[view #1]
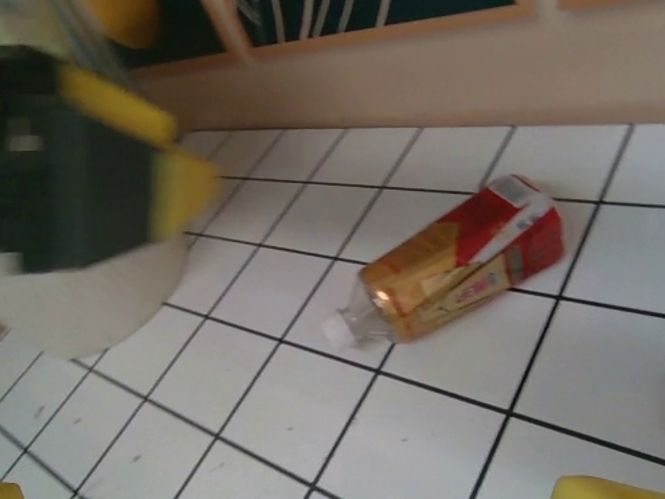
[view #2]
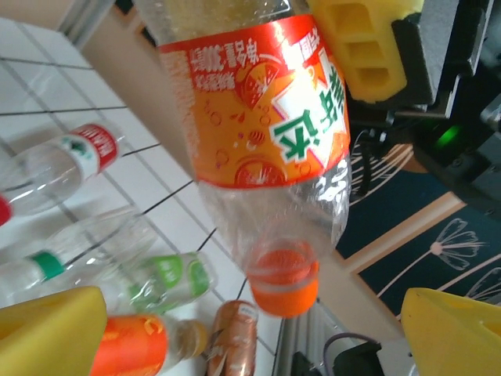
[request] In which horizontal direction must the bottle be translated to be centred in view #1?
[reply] Left
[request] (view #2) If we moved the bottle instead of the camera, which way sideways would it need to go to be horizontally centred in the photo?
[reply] Right
